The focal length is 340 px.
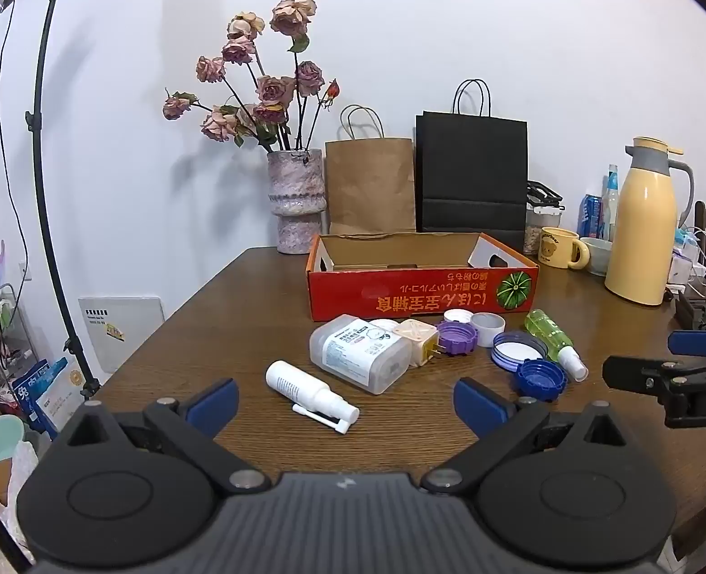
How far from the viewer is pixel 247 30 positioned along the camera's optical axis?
1.673 ft

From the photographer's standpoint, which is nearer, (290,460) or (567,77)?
(290,460)

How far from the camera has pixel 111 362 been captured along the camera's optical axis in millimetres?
1069

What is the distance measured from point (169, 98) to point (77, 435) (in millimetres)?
785

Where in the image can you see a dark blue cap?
[539, 380]

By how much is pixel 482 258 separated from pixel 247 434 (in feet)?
1.731

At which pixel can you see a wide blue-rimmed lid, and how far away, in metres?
(519, 351), 0.361 metres

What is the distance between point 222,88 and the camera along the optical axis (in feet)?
2.431

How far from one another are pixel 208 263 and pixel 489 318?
0.798m

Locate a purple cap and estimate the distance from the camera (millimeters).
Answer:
[457,337], 374 millimeters

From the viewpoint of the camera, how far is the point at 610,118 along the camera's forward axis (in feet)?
2.286

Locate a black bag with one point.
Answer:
[471,177]

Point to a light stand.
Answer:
(44, 230)

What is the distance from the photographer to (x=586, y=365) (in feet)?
1.070

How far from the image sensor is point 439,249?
0.660 metres

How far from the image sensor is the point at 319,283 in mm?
432

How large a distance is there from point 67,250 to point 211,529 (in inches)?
54.21

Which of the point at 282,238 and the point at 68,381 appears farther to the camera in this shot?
the point at 68,381

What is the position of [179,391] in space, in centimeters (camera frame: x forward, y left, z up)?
(30.6, 18.1, -10.8)

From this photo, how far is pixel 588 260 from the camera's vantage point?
2.006 ft

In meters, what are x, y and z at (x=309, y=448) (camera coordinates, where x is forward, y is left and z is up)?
(0.244, 0.034, -0.128)

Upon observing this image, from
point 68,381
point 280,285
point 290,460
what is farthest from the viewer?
point 68,381

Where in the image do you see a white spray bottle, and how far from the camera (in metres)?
[309, 396], 0.275 metres
